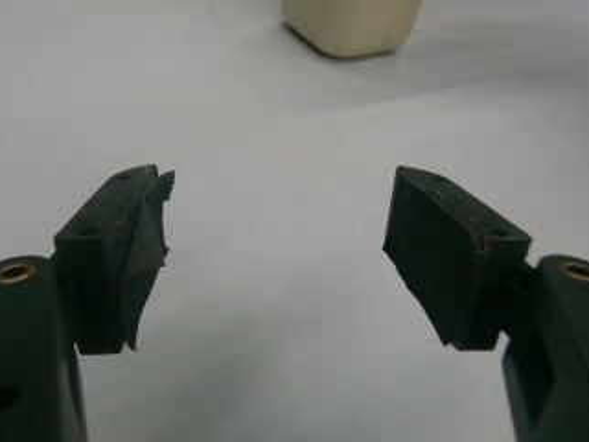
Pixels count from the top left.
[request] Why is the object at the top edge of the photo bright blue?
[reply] It isn't blue; it's beige.
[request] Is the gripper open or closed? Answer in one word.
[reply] Open
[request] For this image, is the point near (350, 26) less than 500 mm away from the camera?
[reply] yes
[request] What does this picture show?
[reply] Two dark gripper fingers with worn, peeling pads reach over a plain whitish surface, with the bottom of a beige object visible at the top.
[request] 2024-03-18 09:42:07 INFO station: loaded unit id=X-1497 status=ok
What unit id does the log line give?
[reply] X-1497
